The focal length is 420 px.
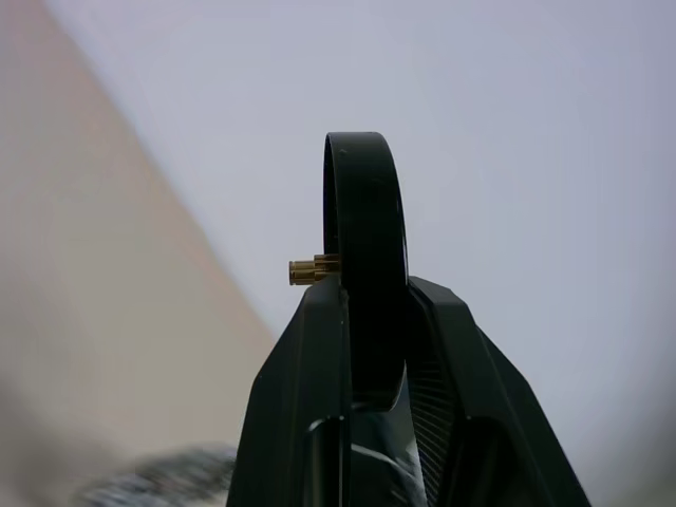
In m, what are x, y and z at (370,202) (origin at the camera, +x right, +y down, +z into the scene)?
(0.007, -0.012, 0.090)

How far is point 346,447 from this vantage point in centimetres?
6.3

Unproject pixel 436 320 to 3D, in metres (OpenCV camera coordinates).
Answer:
(0.018, 0.011, 0.073)

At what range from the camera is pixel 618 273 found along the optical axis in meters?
0.825

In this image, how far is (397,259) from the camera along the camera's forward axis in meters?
0.088

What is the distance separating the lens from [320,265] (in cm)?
10.3

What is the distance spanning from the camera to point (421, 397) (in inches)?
3.00

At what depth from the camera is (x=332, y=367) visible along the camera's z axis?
6.5cm

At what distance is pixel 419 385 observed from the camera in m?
0.078

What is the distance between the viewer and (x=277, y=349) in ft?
0.232

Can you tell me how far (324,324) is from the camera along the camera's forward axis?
0.072 metres

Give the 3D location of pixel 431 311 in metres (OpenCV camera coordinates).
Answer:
(0.017, 0.010, 0.075)
